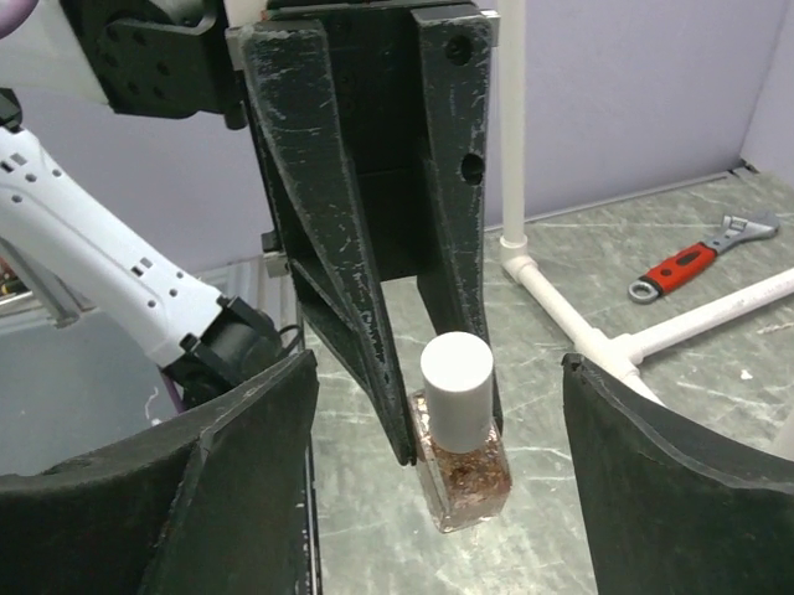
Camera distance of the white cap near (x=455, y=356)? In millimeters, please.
about 116 millimeters

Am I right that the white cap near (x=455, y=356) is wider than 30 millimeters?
no

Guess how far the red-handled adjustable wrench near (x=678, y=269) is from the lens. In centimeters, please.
about 63.9 centimeters

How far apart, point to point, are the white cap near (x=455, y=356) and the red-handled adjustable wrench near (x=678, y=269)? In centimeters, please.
about 58.8 centimeters

